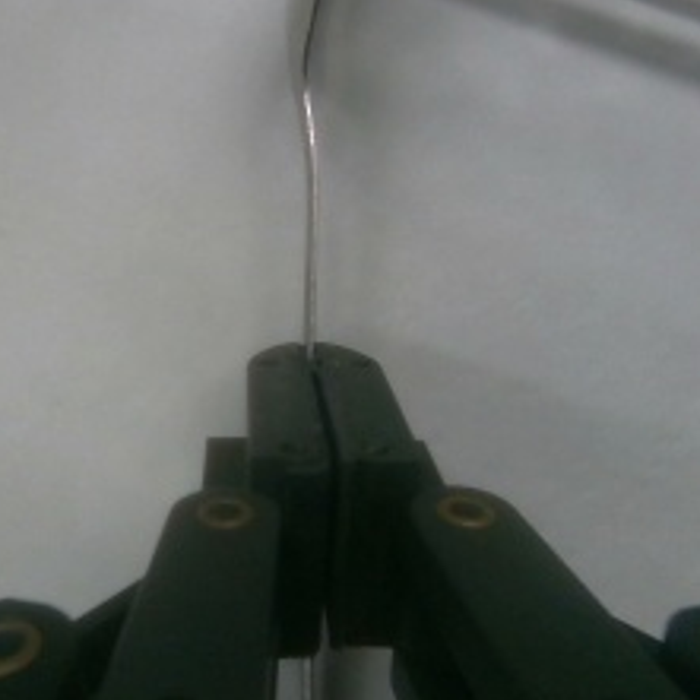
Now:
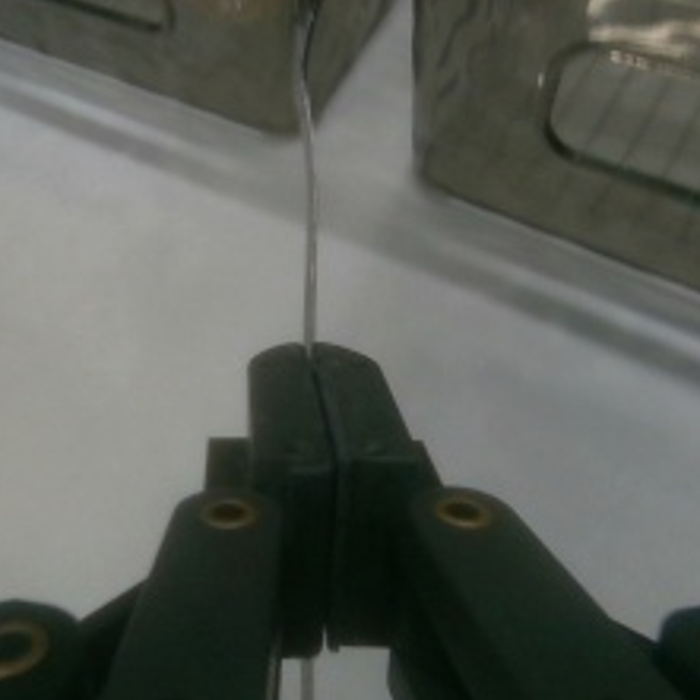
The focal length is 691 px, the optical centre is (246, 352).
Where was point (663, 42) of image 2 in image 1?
out of view
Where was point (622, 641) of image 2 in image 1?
on the gripper
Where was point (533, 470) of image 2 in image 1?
[521, 221]
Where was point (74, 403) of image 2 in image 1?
out of view
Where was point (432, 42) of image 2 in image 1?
out of view
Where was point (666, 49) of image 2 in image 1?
out of view
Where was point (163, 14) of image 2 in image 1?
out of view
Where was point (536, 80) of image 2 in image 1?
out of view
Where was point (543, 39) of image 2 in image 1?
out of view
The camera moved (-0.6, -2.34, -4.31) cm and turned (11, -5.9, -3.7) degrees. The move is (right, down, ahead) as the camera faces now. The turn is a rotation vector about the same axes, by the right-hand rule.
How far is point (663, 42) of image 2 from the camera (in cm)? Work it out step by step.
Match in image 1: out of view, so can't triangulate
Depth by eye ≈ 11.5 cm
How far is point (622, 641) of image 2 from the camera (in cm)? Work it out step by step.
Match in image 1: it moves with the camera, so can't triangulate
Depth by eye ≈ 5.3 cm
